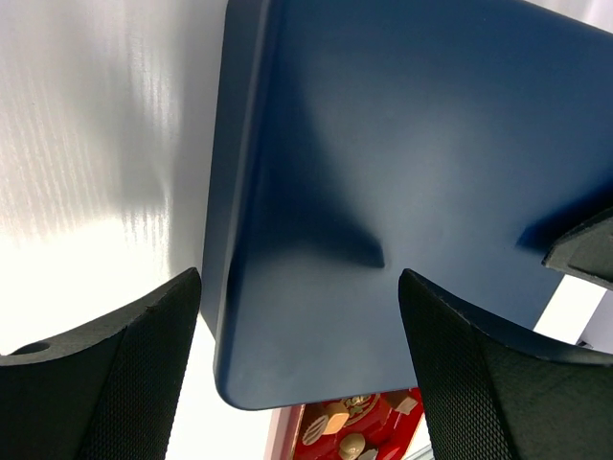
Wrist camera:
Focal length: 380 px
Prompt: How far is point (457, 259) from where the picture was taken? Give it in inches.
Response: 6.5

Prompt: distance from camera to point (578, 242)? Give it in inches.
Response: 6.8

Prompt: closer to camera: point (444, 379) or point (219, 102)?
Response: point (444, 379)

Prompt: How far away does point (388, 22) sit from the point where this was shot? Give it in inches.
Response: 4.3

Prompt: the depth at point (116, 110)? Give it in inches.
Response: 5.7

